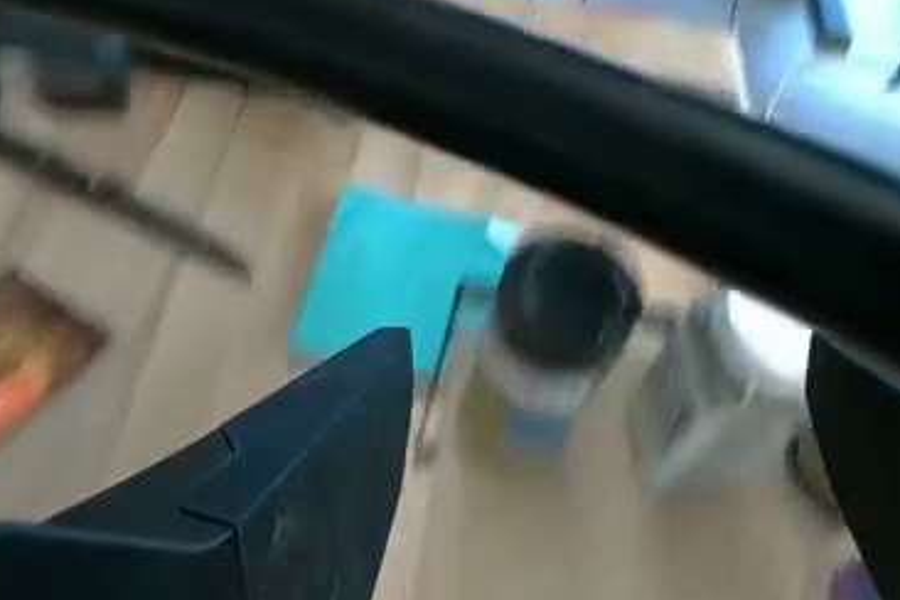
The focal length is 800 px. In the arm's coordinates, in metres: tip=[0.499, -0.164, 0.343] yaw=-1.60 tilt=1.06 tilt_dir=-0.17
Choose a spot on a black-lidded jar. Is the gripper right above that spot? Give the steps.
Black-lidded jar: at (561, 301)
Going straight down, the gripper lands: below the image
Offset right in the image ~ 0.022 m
Offset up in the image ~ 0.079 m
Image right, in the arm's axes = (cos(yaw), sin(yaw)) = (cos(-1.60), sin(-1.60)) = (-0.029, -1.000)
Image up, in the arm's axes = (-sin(yaw), cos(yaw)) = (1.000, -0.029)
Move = offset right * image right + offset up * image up = 0.022 * (-0.029, -1.000) + 0.079 * (1.000, -0.029) = (0.078, -0.024) m
Target = tip + move = (0.499, -0.164) + (0.078, -0.024) = (0.577, -0.188) m
Length of the move = sqrt(0.078**2 + (-0.024)**2) = 0.082 m
Lined up (within 0.02 m)? 0.082 >= 0.02, so no
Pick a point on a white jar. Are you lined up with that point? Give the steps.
White jar: at (706, 392)
Going straight down, the gripper lands: below the image
Offset right in the image ~ 0.078 m
Offset up in the image ~ 0.069 m
Image right, in the arm's axes = (cos(yaw), sin(yaw)) = (cos(-1.60), sin(-1.60)) = (-0.029, -1.000)
Image up, in the arm's axes = (-sin(yaw), cos(yaw)) = (1.000, -0.029)
Move = offset right * image right + offset up * image up = 0.078 * (-0.029, -1.000) + 0.069 * (1.000, -0.029) = (0.067, -0.080) m
Target = tip + move = (0.499, -0.164) + (0.067, -0.080) = (0.566, -0.244) m
Length of the move = sqrt(0.067**2 + (-0.080)**2) = 0.104 m
Lined up (within 0.02 m)? 0.104 >= 0.02, so no
